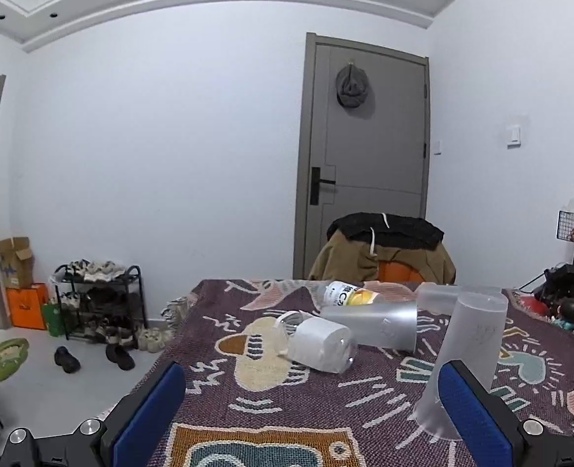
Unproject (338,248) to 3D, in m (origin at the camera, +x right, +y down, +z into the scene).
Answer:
(0.209, 0.061, 1.222)

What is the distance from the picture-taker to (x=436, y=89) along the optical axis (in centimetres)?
173.4

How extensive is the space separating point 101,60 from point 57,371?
81.31 inches

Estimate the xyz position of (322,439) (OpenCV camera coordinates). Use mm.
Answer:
(32, 200, 246)

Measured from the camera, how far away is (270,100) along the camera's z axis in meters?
1.789

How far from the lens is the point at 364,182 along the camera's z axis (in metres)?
1.898

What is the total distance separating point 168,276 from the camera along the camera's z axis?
1.885 m

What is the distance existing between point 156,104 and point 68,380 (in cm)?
174.6

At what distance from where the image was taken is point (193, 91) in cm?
173.9

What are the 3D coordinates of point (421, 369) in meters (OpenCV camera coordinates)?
(0.191, 0.191, 0.370)

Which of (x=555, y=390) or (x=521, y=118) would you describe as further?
(x=521, y=118)

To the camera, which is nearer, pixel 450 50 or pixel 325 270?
pixel 325 270

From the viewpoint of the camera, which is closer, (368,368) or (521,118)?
(368,368)

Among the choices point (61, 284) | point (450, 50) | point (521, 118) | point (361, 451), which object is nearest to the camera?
point (361, 451)

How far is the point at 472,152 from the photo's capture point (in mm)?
1399

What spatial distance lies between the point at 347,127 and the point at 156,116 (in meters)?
1.230

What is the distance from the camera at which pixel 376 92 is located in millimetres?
1815

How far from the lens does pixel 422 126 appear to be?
186.9cm

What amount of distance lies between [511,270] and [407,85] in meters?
1.417

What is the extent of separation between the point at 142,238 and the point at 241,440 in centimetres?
184.1

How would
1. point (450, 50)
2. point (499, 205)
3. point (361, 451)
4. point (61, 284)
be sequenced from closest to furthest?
point (361, 451), point (499, 205), point (450, 50), point (61, 284)

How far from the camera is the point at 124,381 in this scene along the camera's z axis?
1.345 meters

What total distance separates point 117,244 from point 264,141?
117.8 centimetres
